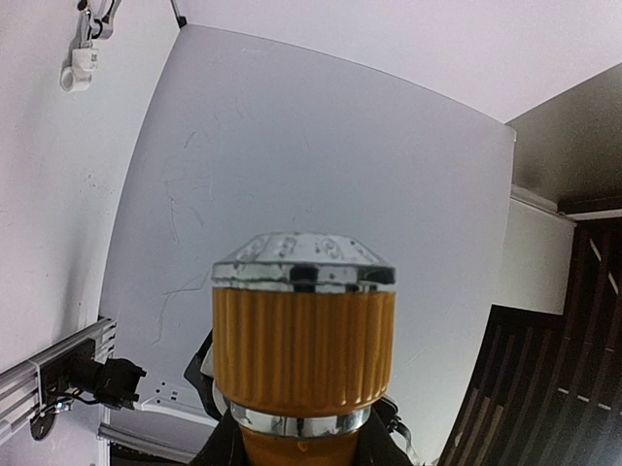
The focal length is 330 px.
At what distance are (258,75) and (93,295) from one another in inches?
24.21

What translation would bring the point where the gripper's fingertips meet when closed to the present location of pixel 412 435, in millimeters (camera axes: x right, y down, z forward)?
(297, 515, 650)

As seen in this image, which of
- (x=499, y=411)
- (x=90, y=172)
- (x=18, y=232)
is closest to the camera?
(x=18, y=232)

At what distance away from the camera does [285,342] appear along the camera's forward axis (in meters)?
0.057

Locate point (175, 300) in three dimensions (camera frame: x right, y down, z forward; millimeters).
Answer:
(-279, 161, 676)

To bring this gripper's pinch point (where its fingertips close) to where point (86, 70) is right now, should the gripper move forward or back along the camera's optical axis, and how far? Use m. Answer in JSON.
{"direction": "forward", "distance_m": 0.236}

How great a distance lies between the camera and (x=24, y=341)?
0.344 meters

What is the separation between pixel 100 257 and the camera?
588mm

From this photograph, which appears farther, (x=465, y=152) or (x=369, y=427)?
(x=465, y=152)

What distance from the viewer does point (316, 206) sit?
2.396ft

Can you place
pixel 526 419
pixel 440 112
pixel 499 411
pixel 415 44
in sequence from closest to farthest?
pixel 415 44 < pixel 440 112 < pixel 526 419 < pixel 499 411

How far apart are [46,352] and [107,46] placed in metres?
0.501

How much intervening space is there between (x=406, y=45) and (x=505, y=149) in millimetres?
435

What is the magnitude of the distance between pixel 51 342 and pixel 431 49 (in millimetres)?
947

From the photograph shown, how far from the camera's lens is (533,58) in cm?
52.6

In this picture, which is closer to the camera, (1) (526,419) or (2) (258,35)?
(2) (258,35)

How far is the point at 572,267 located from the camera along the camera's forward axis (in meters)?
1.413

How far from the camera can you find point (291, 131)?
28.69 inches

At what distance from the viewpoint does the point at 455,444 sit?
1.940m

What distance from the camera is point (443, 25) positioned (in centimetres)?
53.9

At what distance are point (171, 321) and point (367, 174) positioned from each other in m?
0.557

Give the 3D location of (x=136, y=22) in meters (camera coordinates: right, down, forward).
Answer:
(-0.295, -0.362, 0.458)

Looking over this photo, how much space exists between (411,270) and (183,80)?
2.318 feet

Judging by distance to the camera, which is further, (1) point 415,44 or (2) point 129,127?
(1) point 415,44

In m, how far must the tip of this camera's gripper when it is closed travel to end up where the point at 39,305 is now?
0.497

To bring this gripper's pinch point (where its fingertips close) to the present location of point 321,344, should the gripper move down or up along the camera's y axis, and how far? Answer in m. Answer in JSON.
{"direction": "up", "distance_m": 0.031}

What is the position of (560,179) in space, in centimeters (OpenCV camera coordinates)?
(112.8, -21.0, 113.9)
